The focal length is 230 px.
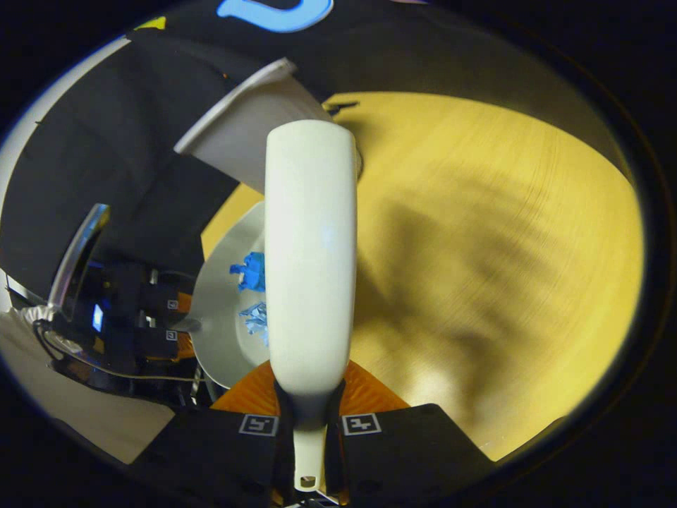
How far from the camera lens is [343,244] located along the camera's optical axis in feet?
0.30

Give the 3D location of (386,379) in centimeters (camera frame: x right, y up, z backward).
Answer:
(4.6, -12.0, -16.3)

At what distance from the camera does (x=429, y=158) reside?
0.21 meters

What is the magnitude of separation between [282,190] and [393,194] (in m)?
0.16

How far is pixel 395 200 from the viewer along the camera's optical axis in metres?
0.22

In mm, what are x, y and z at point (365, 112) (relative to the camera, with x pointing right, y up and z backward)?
(55, 264, -304)

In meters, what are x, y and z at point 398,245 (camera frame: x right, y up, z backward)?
(0.056, 0.009, -0.203)

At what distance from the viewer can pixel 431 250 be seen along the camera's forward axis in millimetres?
182

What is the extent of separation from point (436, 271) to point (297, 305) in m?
0.13

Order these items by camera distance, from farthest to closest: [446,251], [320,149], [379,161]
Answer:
[379,161] → [446,251] → [320,149]

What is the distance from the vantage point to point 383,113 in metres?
0.28

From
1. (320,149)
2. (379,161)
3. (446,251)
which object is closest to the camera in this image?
(320,149)

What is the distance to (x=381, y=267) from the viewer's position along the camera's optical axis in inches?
8.12

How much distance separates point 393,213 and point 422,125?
0.15m

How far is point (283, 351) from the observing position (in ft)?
0.30

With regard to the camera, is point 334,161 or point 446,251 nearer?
point 334,161

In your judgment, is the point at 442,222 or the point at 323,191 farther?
the point at 442,222

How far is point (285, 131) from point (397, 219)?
5.93 inches

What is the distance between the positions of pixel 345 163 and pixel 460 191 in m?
0.14

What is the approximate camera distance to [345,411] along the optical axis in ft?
0.26

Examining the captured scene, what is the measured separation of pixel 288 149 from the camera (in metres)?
0.09

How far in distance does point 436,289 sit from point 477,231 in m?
0.07
